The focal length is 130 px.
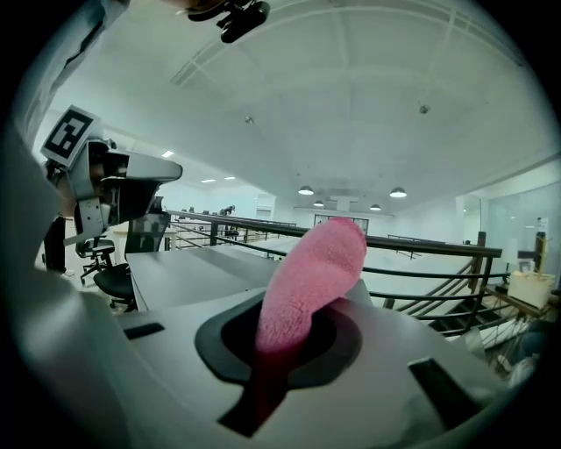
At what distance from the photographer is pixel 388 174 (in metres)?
3.993

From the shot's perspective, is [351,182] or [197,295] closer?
[197,295]

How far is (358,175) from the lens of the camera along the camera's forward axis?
4737mm

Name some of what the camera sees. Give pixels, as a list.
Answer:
- office chair (114, 281)
- cloth (310, 281)

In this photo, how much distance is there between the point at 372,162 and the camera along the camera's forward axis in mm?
3664

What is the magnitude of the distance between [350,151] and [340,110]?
60.56 inches

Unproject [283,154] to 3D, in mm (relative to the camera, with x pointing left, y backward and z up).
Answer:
(-80, -4297, 2324)

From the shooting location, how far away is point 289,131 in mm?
3165

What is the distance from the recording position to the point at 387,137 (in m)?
2.455

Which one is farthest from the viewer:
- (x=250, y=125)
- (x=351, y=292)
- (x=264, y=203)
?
(x=264, y=203)

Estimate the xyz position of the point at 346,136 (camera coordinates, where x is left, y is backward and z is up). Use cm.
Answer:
(-170.8, -291.2, 224.0)

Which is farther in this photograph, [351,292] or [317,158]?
[317,158]

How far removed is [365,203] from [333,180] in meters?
2.096

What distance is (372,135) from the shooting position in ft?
8.498

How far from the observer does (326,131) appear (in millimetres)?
2904

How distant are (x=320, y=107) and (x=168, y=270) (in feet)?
11.236

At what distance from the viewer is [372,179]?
472.7cm

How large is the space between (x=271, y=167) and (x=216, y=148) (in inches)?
92.99
